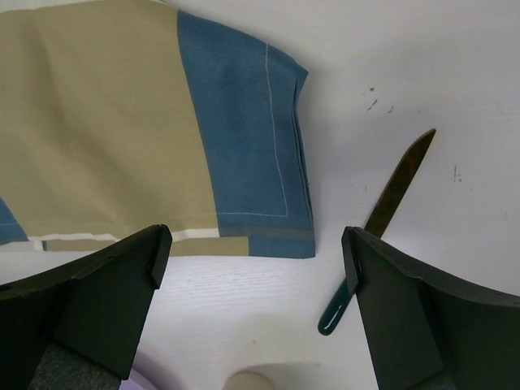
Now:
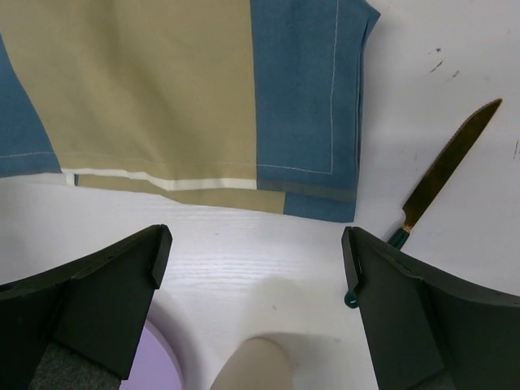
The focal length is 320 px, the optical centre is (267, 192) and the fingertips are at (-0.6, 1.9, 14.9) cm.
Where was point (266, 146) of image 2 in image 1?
[222, 196]
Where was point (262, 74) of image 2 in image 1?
[208, 133]
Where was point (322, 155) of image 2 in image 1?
[275, 200]
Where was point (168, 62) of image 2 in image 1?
[116, 130]
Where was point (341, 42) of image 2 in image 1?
[276, 100]
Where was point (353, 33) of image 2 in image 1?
[285, 92]
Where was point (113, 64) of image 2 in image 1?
[62, 141]
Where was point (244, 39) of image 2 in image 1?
[185, 102]
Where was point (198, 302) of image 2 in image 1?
[180, 344]
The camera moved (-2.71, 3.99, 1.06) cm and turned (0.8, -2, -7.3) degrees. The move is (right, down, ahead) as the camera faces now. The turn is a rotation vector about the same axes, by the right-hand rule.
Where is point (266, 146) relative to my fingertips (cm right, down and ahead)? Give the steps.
Same point in image 1: (222, 196)
Lens distortion: small
With the camera's turn undone = (222, 196) rotated by (-0.8, 2, 7.3) degrees = (233, 195)
Disparity in y = 195 − 146 = 49 px
Pixels from centre = 195 − 192 = 3 px
Depth = (focal length × move down − pixels from centre × move ahead) ÷ disparity = (320 × 3.99 − 3 × 1.06) ÷ 49 = (1276.8 − 3.18) ÷ 49 = 1273.62 ÷ 49 = 26.0 cm
Right of the camera = (x − centre x) × depth ÷ focal length = (266 − 267) × 26.0 ÷ 320 = -0.1 cm
Down from the camera = (y − centre y) × depth ÷ focal length = (146 − 192) × 26.0 ÷ 320 = -3.7 cm
Offset = (right, down, depth) − fingertips = (-0.1, -3.7, 26.0) − (-0.6, 1.9, 14.9) = (0.5, -5.6, 11.1) cm
Between the fingers? no
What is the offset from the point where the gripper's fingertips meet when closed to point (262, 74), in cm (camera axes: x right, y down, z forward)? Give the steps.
Same point in image 1: (208, 133)
Lens distortion: small
With the camera's turn undone = (208, 133) rotated by (-0.8, 2, 7.3) degrees = (227, 132)
Disparity in y = 132 − 74 = 58 px
Pixels from centre = 132 − 192 = -60 px
Depth = (focal length × move down − pixels from centre × move ahead) ÷ disparity = (320 × 3.99 − (-60) × 1.06) ÷ 58 = (1276.8 − (-63.6)) ÷ 58 = 1340.4 ÷ 58 = 23.1 cm
Right of the camera = (x − centre x) × depth ÷ focal length = (262 − 267) × 23.1 ÷ 320 = -0.4 cm
Down from the camera = (y − centre y) × depth ÷ focal length = (74 − 192) × 23.1 ÷ 320 = -8.5 cm
Offset = (right, down, depth) − fingertips = (-0.4, -8.5, 23.1) − (-0.6, 1.9, 14.9) = (0.2, -10.4, 8.2) cm
Between the fingers? no
